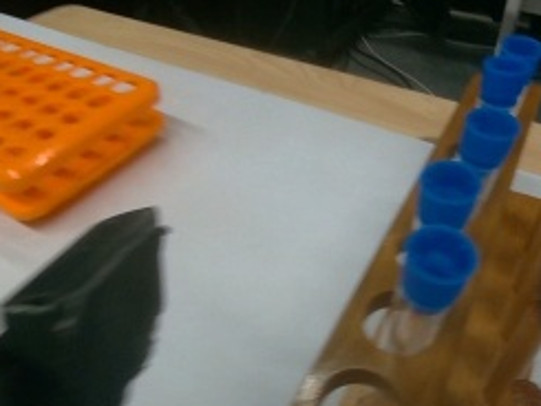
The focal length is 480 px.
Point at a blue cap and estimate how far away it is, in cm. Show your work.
Position in the image: (440, 268)
Opposite edges: (440, 226), (440, 312)
Apparent size = 312 − 226 = 86 px
True size ≈ 2.1 cm
Depth = focal length × true size / apparent size = 480 × 2.1 / 86 = 11.7 cm
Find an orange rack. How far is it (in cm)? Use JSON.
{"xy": [20, 115], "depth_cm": 30.9}
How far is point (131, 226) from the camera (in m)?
0.082
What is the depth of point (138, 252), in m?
0.077
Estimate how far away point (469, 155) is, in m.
0.153
